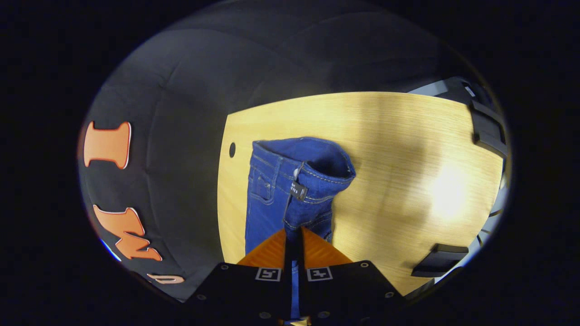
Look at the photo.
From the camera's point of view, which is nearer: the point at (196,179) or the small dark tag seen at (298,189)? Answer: the small dark tag seen at (298,189)
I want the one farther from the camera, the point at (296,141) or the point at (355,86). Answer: the point at (355,86)
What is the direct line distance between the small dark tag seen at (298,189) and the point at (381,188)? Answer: approximately 9.7 centimetres
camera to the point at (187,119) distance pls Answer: approximately 39.4 centimetres
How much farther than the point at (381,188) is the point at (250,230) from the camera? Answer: approximately 18.6 centimetres
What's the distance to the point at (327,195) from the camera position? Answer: approximately 14.5 centimetres
